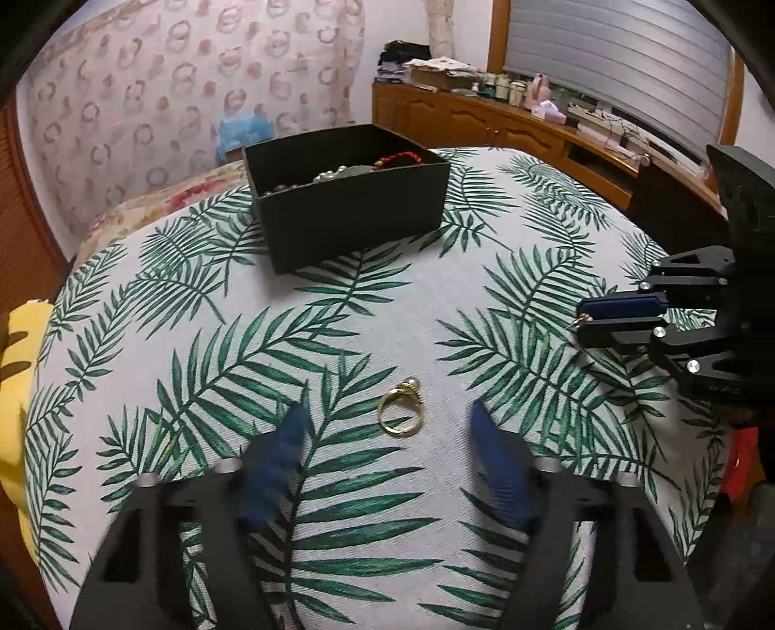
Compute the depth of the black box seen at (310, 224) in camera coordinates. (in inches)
It's about 6.5 inches away.
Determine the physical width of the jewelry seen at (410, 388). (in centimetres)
About 2.1 centimetres across.
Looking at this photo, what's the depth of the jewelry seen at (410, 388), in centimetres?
Depth: 12.8 centimetres.
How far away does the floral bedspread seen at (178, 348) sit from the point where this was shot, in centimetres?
The floral bedspread seen at (178, 348) sits about 14.5 centimetres away.
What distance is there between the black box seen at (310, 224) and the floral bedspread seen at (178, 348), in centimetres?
Straight line: 10.9 centimetres.
